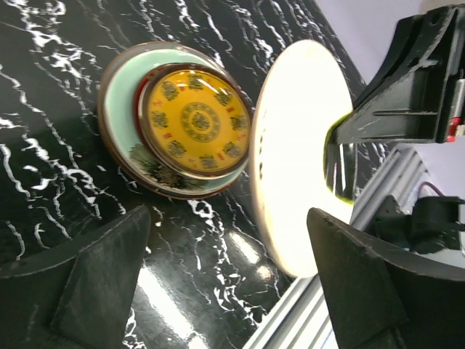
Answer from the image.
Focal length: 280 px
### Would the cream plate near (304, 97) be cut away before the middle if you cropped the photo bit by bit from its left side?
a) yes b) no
b

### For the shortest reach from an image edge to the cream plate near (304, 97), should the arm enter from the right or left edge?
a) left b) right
b

